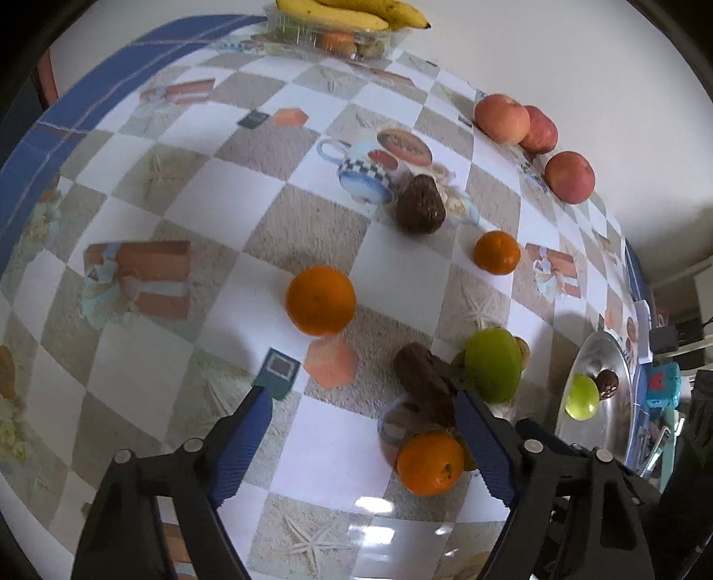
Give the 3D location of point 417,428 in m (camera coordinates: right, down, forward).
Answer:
(0.035, 0.072, 0.157)

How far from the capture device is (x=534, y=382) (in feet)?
0.646

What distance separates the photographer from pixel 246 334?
0.465 feet

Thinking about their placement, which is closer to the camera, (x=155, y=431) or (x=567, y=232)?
(x=155, y=431)

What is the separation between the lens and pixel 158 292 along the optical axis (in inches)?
5.11

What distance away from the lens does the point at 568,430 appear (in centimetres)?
20.1

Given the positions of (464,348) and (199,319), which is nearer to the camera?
(199,319)

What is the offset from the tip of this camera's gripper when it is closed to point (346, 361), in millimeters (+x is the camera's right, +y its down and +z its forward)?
(-8, -7, 25)

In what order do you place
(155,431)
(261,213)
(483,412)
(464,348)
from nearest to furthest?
(483,412) < (155,431) < (261,213) < (464,348)

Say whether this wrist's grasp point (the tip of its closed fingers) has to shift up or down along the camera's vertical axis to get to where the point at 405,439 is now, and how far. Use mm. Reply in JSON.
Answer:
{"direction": "down", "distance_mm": 42}

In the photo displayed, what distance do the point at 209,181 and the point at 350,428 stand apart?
18.6cm

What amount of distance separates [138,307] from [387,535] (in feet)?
0.692

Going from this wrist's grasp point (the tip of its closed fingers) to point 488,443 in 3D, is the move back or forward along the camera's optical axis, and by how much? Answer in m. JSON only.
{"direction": "back", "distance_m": 0.051}

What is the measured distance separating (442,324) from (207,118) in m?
0.256

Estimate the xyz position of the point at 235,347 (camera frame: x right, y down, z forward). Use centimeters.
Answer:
(-6.8, 1.8, 13.8)

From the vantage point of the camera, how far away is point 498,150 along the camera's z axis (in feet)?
0.855

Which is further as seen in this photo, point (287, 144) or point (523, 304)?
point (523, 304)

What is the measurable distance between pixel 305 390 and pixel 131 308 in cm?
11.8

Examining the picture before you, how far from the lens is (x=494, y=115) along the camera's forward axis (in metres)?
0.231

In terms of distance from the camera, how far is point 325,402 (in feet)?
0.478

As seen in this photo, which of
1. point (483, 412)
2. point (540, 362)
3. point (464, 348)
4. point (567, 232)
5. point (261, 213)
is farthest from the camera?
point (567, 232)

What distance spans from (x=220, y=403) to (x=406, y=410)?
108 millimetres

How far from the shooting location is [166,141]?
14.8 cm

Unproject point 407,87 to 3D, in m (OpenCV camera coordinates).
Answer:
(0.056, -0.273, 0.244)

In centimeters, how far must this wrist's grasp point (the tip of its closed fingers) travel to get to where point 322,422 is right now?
3.5

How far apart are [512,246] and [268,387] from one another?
19.3cm

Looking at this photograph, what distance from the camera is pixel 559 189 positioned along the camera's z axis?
27.0 cm
